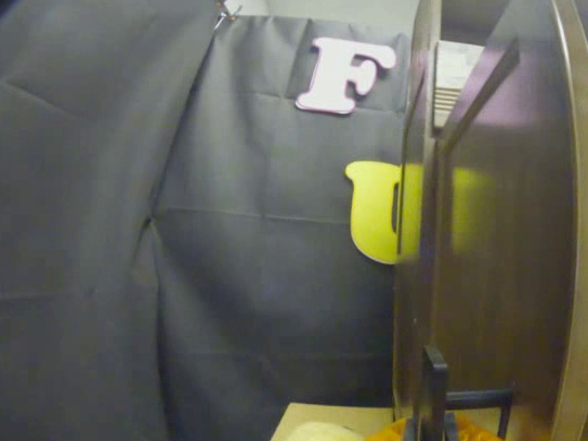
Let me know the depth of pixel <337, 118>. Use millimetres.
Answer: 1041
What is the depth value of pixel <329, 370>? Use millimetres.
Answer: 883
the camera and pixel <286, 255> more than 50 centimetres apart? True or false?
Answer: true
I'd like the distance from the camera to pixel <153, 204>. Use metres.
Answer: 0.903
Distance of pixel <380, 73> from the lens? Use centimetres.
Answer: 107.6
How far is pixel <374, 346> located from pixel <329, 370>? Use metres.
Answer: 0.150
